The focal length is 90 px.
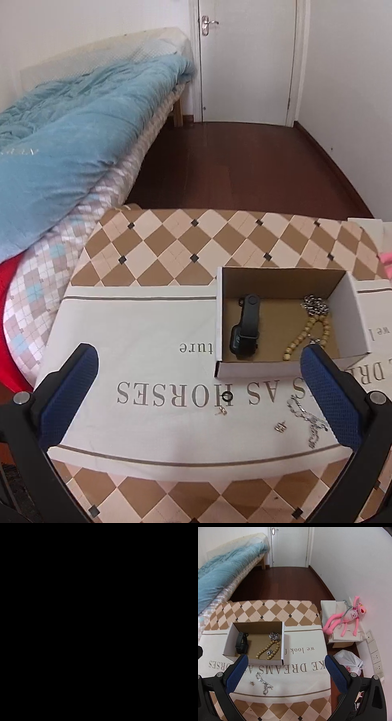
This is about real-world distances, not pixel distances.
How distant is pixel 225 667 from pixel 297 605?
405 millimetres

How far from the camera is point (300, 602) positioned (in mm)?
452

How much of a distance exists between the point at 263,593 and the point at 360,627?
4.085 ft

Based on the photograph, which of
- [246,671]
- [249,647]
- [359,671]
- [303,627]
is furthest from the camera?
[359,671]

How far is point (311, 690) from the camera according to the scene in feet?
0.745

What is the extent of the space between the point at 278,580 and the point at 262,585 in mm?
298

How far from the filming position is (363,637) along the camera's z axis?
0.623m

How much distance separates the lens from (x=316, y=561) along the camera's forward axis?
1.535 m

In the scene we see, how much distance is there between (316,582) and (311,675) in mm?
1612

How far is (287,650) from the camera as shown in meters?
0.301

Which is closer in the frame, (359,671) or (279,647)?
(279,647)

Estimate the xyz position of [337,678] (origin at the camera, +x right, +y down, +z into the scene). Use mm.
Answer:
(43, 53, 74)

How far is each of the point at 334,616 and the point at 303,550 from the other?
1.852m

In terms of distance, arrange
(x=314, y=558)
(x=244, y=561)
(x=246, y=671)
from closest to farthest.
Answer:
(x=246, y=671) < (x=244, y=561) < (x=314, y=558)

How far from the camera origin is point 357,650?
71.7cm

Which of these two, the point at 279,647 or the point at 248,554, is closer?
the point at 279,647

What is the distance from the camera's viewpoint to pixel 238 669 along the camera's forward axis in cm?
7.2

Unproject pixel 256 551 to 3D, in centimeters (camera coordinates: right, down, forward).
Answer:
(-52.3, -106.6, 94.4)

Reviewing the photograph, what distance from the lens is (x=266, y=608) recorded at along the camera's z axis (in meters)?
0.409

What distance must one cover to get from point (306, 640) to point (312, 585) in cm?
135.6

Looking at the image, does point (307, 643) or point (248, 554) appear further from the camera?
point (248, 554)

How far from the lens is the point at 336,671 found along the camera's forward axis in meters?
0.078

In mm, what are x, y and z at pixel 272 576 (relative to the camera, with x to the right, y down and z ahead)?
(-405, -929, 1589)
